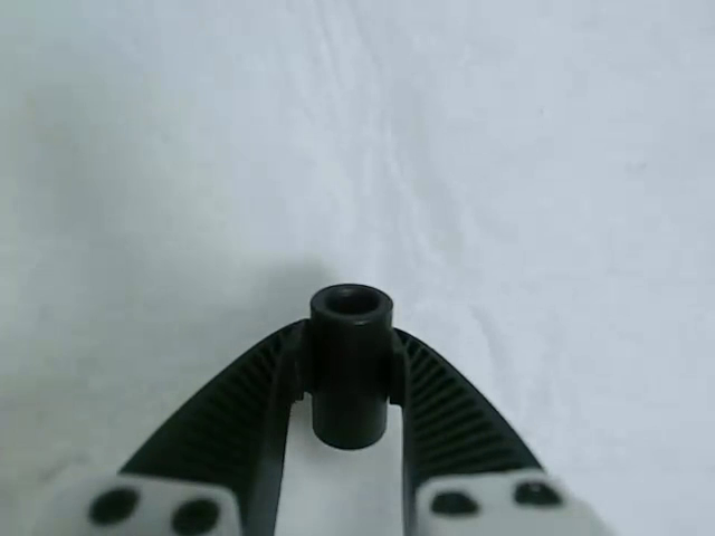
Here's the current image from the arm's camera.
depth from camera for the black sleeve at (349, 362)
Answer:
The black sleeve at (349, 362) sits about 12.0 cm away.
What's the depth of the spot at (695, 276) in this frame?
Answer:
13.5 cm from the camera.
For this image, determine the depth of the spot at (401, 319).
Answer:
Maybe 13.9 cm.
camera to the spot at (54, 240) longer than camera to the spot at (371, 353)? Reply YES or NO.
Answer:
YES
Camera-to-spot at (555, 346) range?
Answer:
13.7 cm from the camera.
